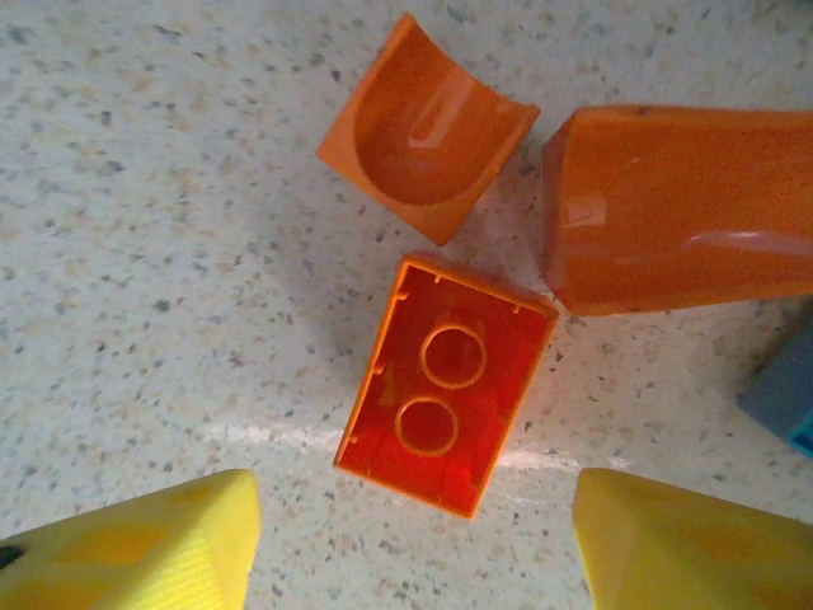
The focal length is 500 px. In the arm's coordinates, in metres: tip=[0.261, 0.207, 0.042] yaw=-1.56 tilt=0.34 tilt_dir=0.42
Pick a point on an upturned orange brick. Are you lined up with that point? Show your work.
Upturned orange brick: pixel (443, 384)
Where the gripper would land: (423, 465)
Gap right in the picture ≈ 0.005 m
Gap up in the picture ≈ 0.019 m
Picture right, in the arm's axes = (cos(yaw), sin(yaw)) = (cos(-1.56), sin(-1.56)) = (0.011, -1.000)
Picture up, in the arm's axes = (-sin(yaw), cos(yaw)) = (1.000, 0.011)
Move = gap right × picture right + gap up × picture up = 0.005 × (0.011, -1.000) + 0.019 × (1.000, 0.011) = (0.019, -0.005) m
Goal = tip + move = (0.261, 0.207) + (0.019, -0.005) = (0.280, 0.202) m
Length of the move = √(0.019² + (-0.005)²) = 0.01965 m
Lined up (within 0.02 m)? 0.01965 < 0.02, so yes
